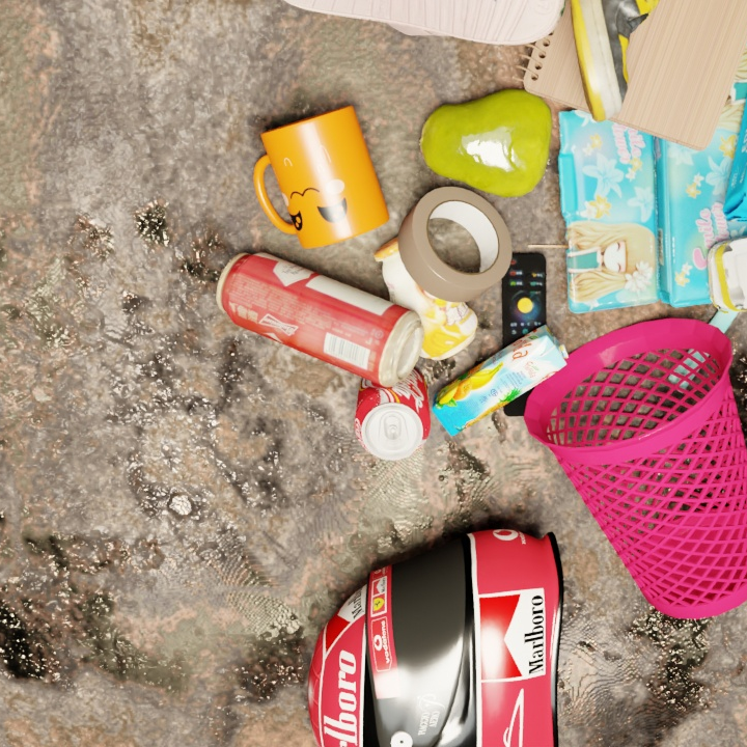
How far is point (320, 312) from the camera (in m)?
0.762
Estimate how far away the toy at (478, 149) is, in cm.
79.5
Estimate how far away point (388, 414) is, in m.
0.800
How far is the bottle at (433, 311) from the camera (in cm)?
82.7
